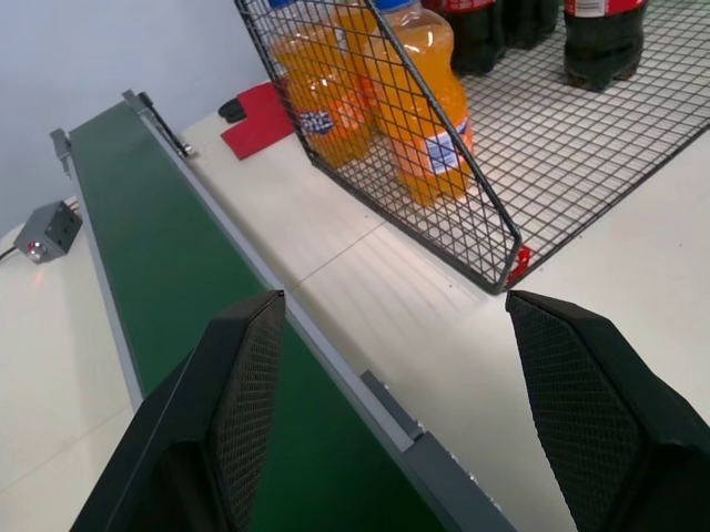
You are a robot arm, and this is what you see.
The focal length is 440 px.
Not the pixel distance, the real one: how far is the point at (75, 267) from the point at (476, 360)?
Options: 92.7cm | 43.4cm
43.4cm
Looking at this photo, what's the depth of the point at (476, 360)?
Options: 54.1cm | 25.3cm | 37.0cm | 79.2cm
25.3cm
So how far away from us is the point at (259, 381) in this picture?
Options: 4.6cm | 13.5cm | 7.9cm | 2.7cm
7.9cm
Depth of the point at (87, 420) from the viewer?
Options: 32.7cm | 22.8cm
32.7cm
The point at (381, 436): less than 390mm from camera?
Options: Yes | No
Yes
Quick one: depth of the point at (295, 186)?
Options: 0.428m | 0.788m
0.428m
